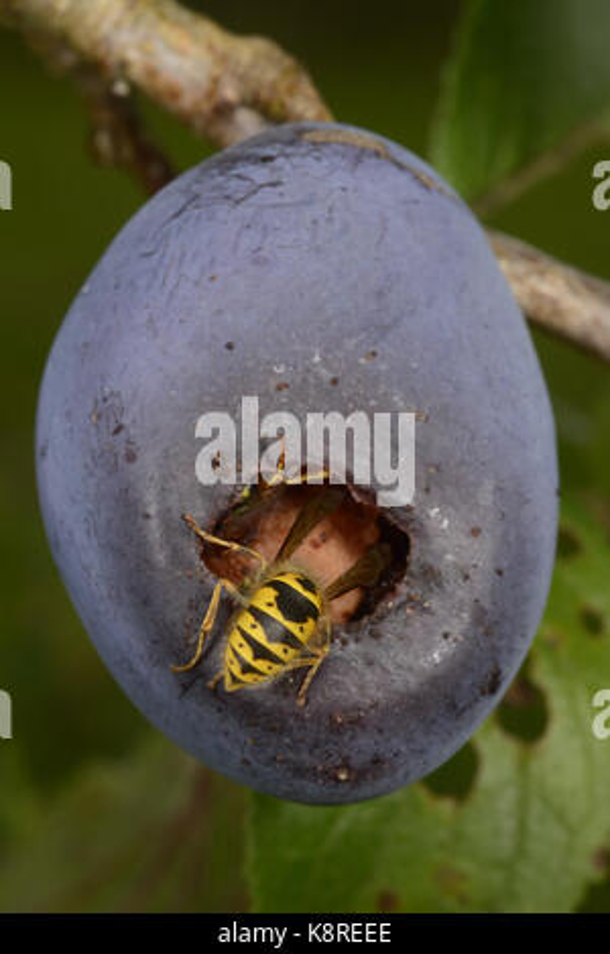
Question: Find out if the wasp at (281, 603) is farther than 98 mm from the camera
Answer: yes

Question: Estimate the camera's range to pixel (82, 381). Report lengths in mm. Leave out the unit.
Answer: 133

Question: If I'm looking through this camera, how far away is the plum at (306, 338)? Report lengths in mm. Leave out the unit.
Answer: 126

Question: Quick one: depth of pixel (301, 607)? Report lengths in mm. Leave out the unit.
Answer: 126

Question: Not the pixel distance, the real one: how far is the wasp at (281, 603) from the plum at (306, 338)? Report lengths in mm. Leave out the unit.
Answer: 19

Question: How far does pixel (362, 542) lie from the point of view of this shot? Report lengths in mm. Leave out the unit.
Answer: 133

